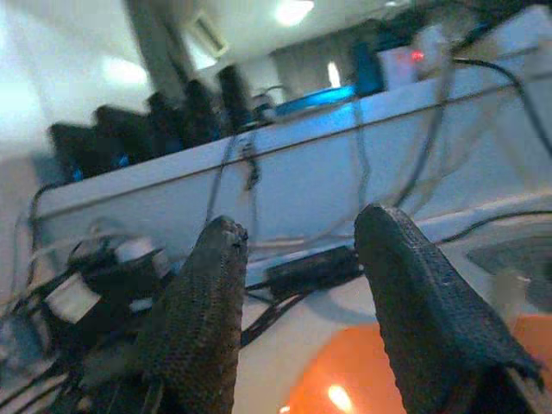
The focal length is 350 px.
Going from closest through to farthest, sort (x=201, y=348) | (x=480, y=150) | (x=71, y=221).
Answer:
(x=201, y=348) < (x=480, y=150) < (x=71, y=221)

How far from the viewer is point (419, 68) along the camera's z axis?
0.507 m

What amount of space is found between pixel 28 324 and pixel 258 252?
33.1cm

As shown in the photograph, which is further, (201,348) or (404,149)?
(404,149)

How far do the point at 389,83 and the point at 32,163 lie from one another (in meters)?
0.617

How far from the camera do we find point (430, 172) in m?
0.504

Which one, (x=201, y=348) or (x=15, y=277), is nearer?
(x=201, y=348)

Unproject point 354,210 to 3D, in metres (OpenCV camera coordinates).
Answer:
(0.113, 0.001, 0.511)

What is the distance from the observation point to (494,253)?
0.439 metres

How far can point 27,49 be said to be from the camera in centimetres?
67.8

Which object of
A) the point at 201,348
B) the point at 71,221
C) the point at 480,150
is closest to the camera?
the point at 201,348

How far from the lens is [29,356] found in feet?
1.577

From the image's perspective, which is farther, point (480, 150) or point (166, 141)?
point (166, 141)

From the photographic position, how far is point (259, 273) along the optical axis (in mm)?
536

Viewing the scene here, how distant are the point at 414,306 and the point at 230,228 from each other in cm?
4.9

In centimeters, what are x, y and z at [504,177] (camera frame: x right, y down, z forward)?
(32.7, -4.7, 49.9)

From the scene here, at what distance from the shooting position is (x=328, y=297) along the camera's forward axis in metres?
0.454

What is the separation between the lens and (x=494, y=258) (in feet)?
1.402

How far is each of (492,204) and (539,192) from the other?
2.54 inches

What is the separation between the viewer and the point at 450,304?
2.37 inches

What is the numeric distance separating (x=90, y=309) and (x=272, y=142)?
0.324 meters

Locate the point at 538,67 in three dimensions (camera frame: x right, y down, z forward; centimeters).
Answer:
(34.5, -18.8, 45.5)

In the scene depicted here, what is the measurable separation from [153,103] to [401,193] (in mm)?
424
